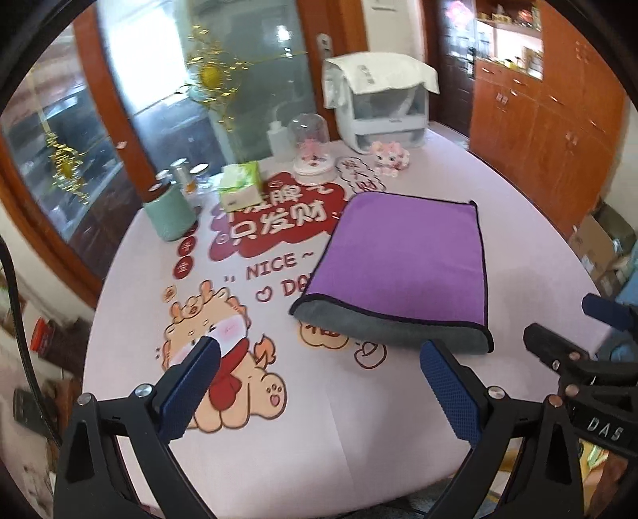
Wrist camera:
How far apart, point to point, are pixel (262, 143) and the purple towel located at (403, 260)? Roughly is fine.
25 in
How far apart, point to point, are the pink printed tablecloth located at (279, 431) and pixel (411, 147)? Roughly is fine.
31 in
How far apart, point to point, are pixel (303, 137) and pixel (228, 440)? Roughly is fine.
23 in
